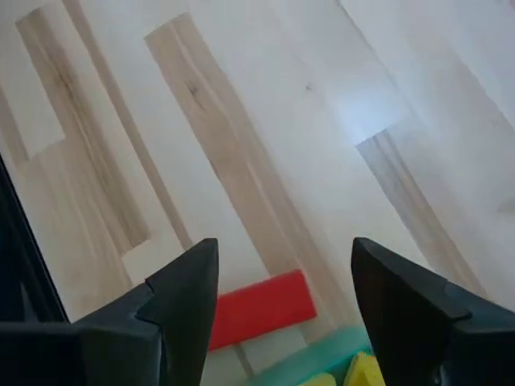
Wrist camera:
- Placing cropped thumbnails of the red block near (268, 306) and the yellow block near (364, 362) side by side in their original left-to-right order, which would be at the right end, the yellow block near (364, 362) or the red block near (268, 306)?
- The yellow block.
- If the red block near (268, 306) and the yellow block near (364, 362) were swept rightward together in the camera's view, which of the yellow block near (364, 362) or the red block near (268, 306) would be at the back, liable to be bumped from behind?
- The red block.
